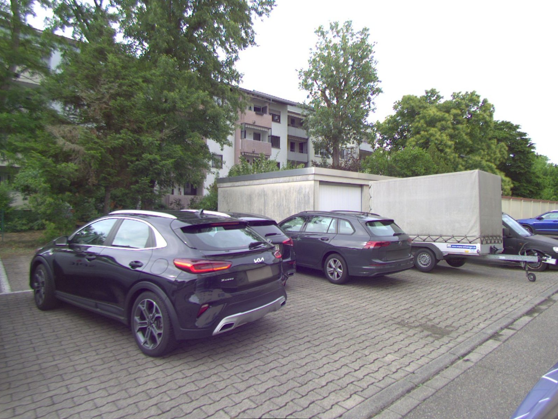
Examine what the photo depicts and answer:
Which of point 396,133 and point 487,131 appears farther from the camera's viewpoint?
point 396,133

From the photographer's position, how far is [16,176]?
10704mm

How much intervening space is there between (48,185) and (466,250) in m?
11.6

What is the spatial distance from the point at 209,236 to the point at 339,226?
379cm

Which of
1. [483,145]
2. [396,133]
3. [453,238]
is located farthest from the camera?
[396,133]

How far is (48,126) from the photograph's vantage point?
10.4m

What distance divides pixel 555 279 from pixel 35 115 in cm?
1950

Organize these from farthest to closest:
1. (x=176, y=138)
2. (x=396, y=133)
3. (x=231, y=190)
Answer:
1. (x=396, y=133)
2. (x=176, y=138)
3. (x=231, y=190)

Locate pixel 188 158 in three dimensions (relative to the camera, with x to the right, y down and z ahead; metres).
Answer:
(-4.53, -2.46, 17.31)

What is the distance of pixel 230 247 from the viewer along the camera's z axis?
13.1 feet

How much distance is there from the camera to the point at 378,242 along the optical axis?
6861 mm

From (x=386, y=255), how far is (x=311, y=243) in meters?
1.68

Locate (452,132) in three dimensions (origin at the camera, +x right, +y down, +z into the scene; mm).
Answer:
(15824, -6785, 31721)

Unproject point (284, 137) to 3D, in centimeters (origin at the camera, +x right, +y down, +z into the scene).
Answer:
(56, -757, 3794)

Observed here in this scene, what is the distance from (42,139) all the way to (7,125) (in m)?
3.14

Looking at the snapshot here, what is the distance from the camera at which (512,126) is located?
38580mm

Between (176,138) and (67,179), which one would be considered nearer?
(67,179)

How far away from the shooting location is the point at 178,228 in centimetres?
379

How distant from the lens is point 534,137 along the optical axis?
125 ft

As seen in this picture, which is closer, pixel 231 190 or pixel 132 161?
pixel 132 161

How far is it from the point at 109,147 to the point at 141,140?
3.79 feet

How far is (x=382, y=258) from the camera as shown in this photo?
682cm

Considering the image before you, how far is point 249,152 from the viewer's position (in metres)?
33.0
